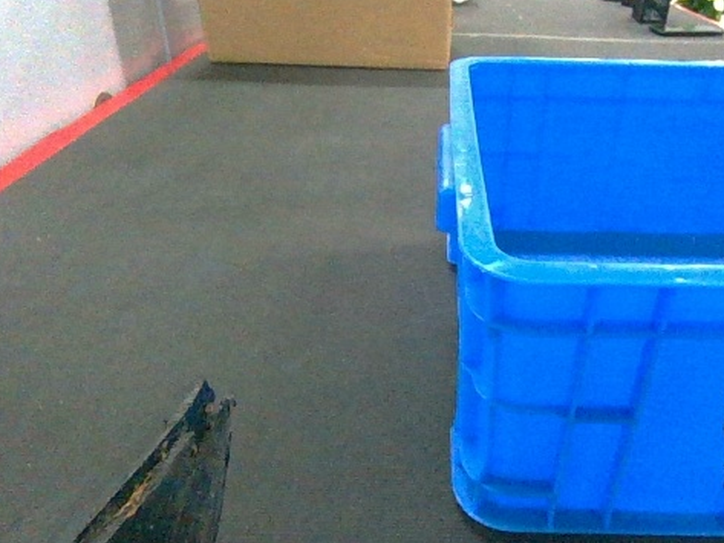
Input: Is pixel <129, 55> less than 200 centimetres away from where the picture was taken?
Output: Yes
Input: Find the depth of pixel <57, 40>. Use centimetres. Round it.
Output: 91 centimetres
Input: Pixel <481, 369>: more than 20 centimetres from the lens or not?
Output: Yes
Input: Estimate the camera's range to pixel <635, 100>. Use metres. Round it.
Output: 0.49 metres
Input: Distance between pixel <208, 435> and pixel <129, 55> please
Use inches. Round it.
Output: 45 inches
